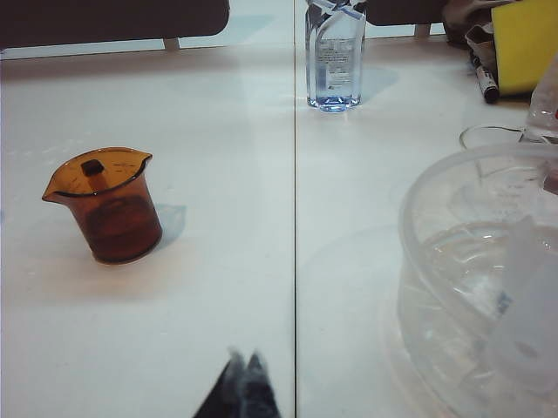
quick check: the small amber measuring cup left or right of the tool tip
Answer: left
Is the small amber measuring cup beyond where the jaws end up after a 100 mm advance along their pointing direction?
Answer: Yes.
